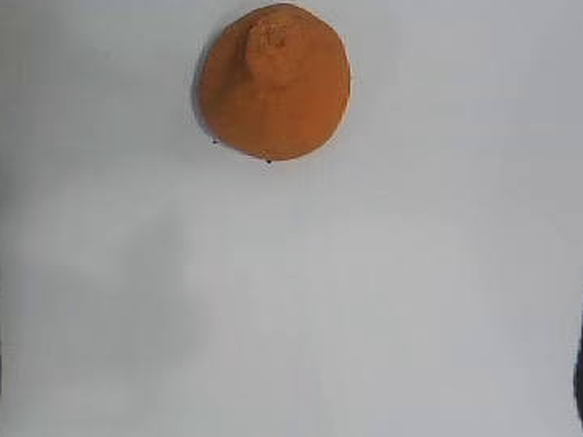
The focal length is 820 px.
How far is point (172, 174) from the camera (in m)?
0.408
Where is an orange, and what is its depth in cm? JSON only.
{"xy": [275, 81], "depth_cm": 37.1}
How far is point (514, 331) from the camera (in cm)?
38.0
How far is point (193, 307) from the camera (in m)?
0.392
